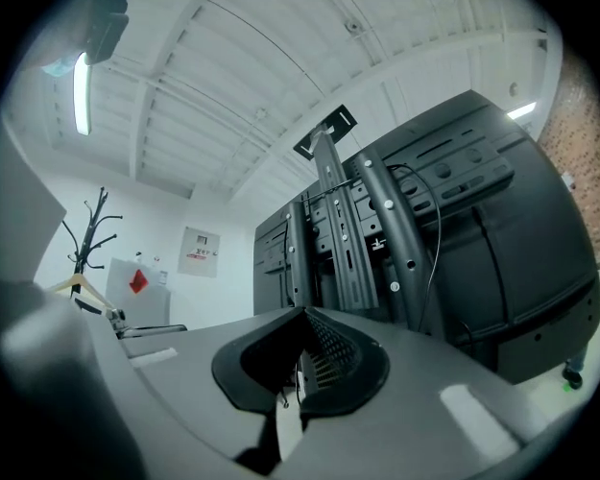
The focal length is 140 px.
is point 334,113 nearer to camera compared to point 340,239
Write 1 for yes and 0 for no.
0
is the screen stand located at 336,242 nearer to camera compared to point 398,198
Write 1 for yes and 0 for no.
0
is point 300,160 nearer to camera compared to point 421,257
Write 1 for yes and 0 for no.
0
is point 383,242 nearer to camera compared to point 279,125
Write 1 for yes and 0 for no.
1
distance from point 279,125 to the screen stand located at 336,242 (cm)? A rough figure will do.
162cm
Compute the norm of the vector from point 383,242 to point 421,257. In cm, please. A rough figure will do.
9cm
